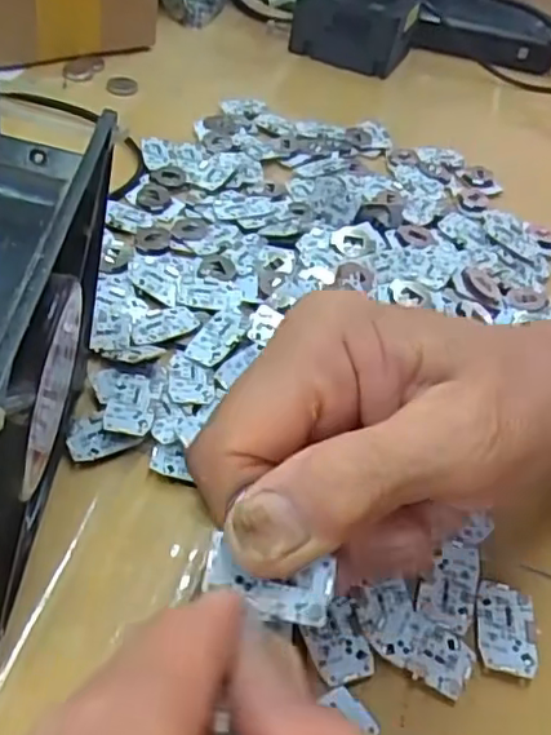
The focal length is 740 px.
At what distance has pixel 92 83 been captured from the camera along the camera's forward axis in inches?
18.05

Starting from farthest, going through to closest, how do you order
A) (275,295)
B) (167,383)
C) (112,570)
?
(275,295), (167,383), (112,570)

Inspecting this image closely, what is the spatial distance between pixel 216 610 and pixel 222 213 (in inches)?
10.32

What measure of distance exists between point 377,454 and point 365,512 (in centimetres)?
1.3

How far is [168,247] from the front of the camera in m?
0.35

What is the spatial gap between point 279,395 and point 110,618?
0.313ft

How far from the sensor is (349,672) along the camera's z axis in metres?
0.22

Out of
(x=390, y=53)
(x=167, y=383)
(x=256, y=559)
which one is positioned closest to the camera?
(x=256, y=559)

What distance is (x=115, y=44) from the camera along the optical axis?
19.12 inches

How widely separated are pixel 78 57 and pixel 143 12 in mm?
53

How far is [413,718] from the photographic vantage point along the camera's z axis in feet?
0.72

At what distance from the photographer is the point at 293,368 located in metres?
0.19

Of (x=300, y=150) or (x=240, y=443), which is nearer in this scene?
(x=240, y=443)

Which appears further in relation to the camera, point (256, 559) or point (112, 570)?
point (112, 570)

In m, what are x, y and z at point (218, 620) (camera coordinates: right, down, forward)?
(-0.011, 0.047, 0.136)

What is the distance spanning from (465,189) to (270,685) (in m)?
0.35

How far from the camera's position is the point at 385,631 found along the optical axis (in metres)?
0.23

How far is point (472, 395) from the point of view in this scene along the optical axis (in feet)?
0.60

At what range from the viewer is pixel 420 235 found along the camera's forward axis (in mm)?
374

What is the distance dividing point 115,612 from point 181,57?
1.388 ft

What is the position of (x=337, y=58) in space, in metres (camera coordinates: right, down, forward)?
(0.043, -0.221, 0.535)

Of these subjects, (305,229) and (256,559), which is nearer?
(256,559)

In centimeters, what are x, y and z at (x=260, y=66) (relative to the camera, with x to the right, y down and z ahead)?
(-1.3, -22.9, 56.4)
